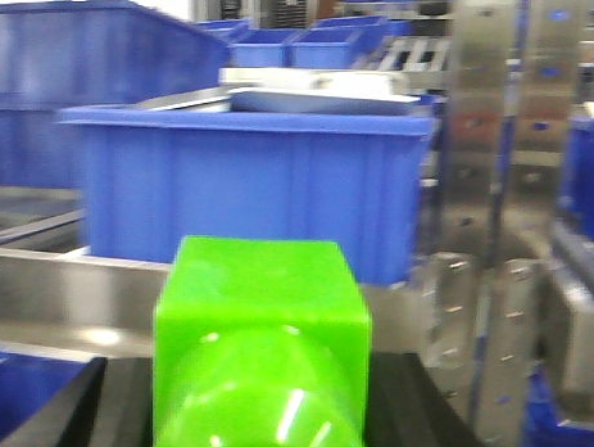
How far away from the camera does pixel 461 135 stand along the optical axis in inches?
24.55

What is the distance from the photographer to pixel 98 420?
102mm

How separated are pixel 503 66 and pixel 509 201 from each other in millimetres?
130

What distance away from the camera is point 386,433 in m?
0.10

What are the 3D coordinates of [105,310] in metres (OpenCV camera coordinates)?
(-0.199, 0.090, 0.648)

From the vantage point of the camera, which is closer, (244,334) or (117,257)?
(244,334)

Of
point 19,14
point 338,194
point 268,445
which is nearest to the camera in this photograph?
point 268,445

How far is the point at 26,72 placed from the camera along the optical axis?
0.98 metres

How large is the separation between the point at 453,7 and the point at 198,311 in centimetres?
58.2

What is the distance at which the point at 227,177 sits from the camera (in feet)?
2.01

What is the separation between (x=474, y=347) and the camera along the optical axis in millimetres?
682

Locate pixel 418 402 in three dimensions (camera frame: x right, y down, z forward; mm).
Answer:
(20, 29, 105)

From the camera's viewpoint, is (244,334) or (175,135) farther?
(175,135)

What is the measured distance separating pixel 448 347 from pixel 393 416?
59.8 cm

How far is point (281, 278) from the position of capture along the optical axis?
0.363 feet

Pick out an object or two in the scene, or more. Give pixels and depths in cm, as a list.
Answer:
- blue bin (246,186): 61.0 cm
- bright green block (261,374): 8.9 cm

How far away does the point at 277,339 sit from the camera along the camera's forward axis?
0.314 feet

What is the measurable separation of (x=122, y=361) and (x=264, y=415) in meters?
0.04
